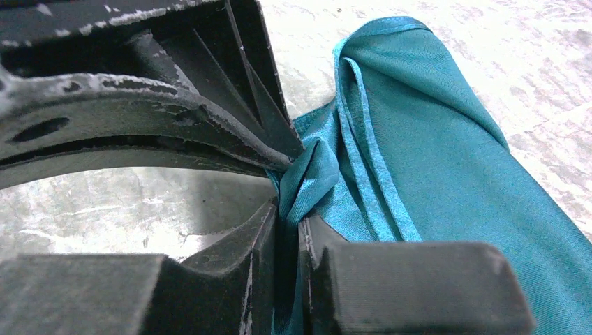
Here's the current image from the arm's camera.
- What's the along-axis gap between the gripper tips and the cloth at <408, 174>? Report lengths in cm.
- Something like 1.7 cm.
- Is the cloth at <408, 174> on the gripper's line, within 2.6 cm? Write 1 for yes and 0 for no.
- 0
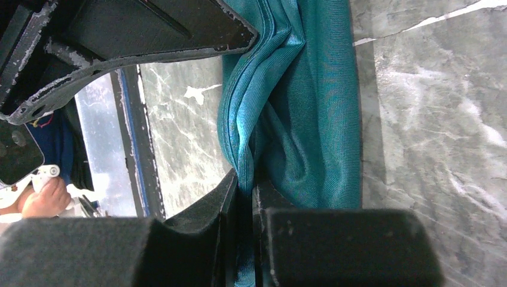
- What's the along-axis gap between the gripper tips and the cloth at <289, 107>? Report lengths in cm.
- Something like 2.0 cm.
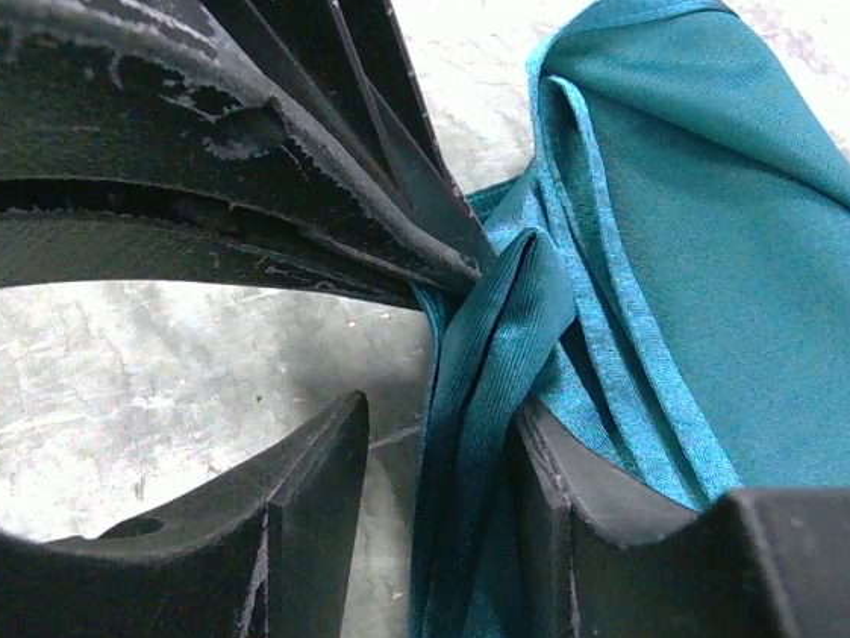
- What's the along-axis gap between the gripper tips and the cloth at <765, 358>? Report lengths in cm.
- Something like 1.2 cm.
